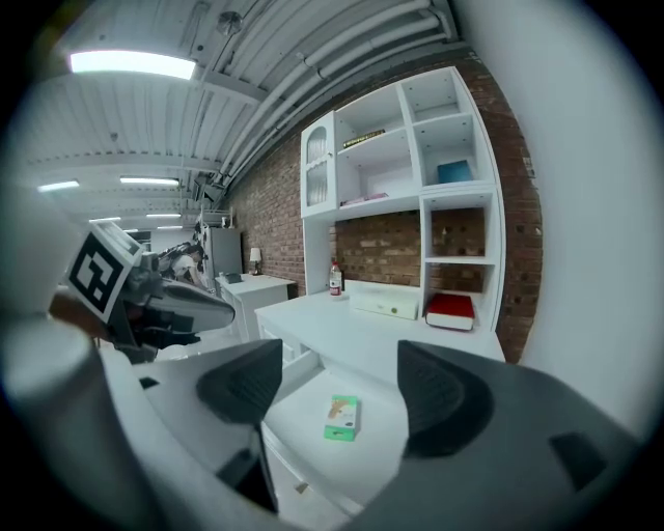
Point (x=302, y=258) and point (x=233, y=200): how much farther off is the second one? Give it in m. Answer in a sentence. The difference in camera distance, point (x=233, y=200) minus point (x=302, y=258), is 1.45 meters.
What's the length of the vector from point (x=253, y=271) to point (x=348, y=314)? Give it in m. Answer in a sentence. The real-world distance between point (x=253, y=271) and point (x=348, y=314) is approximately 2.00 meters.
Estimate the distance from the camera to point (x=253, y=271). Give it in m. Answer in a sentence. The distance between the camera and point (x=253, y=271) comes out to 2.21 meters.
